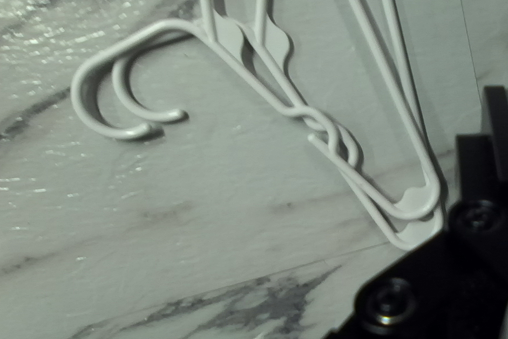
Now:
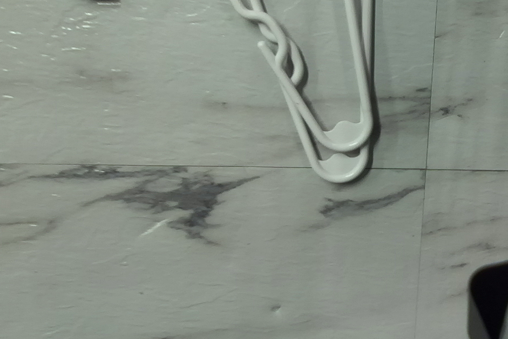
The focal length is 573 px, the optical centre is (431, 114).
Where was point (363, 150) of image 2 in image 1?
[437, 210]
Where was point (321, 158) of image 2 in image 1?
[397, 230]
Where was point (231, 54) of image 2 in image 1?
[284, 155]
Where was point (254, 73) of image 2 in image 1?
[310, 166]
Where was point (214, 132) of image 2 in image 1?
[287, 235]
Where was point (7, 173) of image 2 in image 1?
[99, 332]
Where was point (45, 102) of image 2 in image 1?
[118, 254]
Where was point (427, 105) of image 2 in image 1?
hidden
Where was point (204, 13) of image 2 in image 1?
[248, 122]
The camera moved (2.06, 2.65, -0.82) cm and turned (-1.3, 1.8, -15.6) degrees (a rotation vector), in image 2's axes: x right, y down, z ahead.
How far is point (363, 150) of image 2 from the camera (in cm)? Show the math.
Same point in image 1: (437, 210)
Lens distortion: small
Corrected for the turn = (437, 210) rotated by (1.3, -1.8, 15.6) degrees = (395, 193)
Shift in y = 193 - 150 = 43 px
Pixels from centre = 193 - 114 = 79 px
Depth = (focal length * move down - pixels from centre * move ahead) / shift = (573 * 2.65 - 79 * (-0.82)) / 43 = (1518.45 - (-64.78)) / 43 = 1583.23 / 43 = 36.8 cm
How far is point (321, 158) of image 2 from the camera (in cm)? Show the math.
Same point in image 1: (397, 230)
Lens distortion: small
Corrected for the turn = (397, 230) rotated by (1.3, -1.8, 15.6) degrees = (351, 201)
Shift in y = 201 - 158 = 43 px
Pixels from centre = 201 - 114 = 87 px
Depth = (focal length * move down - pixels from centre * move ahead) / shift = (573 * 2.65 - 87 * (-0.82)) / 43 = (1518.45 - (-71.34)) / 43 = 1589.79 / 43 = 37.0 cm
